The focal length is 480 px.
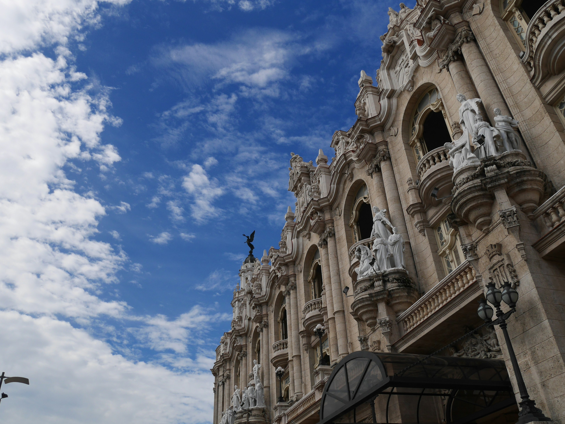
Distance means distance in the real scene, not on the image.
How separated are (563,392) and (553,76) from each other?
31.8 ft

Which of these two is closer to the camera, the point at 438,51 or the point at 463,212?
the point at 463,212

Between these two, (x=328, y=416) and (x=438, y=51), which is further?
(x=438, y=51)

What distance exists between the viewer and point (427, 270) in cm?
1895

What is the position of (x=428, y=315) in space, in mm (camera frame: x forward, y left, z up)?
(15858, -4865, -3459)

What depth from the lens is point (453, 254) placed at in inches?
726

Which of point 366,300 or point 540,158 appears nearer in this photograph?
point 540,158

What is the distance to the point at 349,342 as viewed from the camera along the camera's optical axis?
23851 mm

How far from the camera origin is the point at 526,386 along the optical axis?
11192mm

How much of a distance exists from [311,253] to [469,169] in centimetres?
1933

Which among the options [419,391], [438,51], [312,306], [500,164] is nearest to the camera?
[500,164]

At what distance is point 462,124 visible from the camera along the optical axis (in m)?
16.0

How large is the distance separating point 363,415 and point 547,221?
12.5m

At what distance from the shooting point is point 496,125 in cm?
1476

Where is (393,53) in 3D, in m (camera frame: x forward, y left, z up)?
(24.48, -5.69, 8.08)

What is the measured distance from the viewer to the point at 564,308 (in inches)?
448

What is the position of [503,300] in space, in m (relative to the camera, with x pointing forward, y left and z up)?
(10.59, -4.95, -1.98)

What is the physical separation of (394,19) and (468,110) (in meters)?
11.5

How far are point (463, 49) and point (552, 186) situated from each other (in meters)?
7.36

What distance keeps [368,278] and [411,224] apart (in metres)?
3.38

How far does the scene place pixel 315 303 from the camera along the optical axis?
93.3 ft

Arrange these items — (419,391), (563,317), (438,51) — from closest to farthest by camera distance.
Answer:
(563,317) < (419,391) < (438,51)

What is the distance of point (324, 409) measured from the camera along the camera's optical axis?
1551cm
